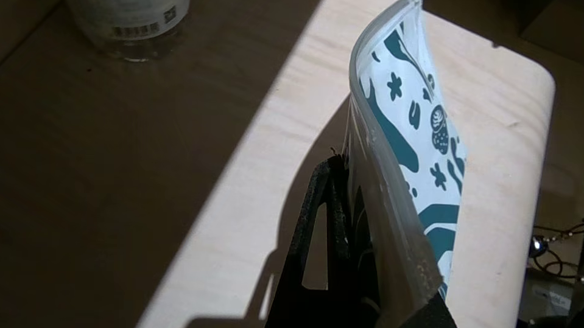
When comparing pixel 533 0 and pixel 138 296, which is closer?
pixel 138 296

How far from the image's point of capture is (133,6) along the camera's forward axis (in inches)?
8.49

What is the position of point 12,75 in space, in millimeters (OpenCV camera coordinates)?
(-166, -52, 244)

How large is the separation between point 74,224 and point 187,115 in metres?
0.09

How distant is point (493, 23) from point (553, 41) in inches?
8.52

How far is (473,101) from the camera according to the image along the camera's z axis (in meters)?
0.28

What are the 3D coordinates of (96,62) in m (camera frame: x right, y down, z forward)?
(-0.122, -0.063, 0.256)

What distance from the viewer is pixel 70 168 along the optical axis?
0.23m

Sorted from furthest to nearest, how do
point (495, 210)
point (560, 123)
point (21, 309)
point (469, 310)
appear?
point (560, 123) → point (495, 210) → point (469, 310) → point (21, 309)

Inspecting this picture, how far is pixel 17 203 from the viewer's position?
0.21 meters

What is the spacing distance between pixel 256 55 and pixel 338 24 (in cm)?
6.8

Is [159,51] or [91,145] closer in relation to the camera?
[91,145]

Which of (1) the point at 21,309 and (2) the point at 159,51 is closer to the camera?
(1) the point at 21,309

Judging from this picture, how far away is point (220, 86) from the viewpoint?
26.0 cm

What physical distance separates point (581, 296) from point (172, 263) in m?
0.40

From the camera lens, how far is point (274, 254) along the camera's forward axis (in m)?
0.22

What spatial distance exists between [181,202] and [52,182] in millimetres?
70

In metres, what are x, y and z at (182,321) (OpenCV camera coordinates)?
(-0.055, 0.080, 0.199)

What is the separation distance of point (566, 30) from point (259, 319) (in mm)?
1569

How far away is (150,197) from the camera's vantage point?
8.82 inches

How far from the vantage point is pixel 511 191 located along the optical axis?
0.844 ft

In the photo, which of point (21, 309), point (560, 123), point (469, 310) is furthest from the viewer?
point (560, 123)

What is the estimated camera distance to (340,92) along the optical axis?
0.888ft
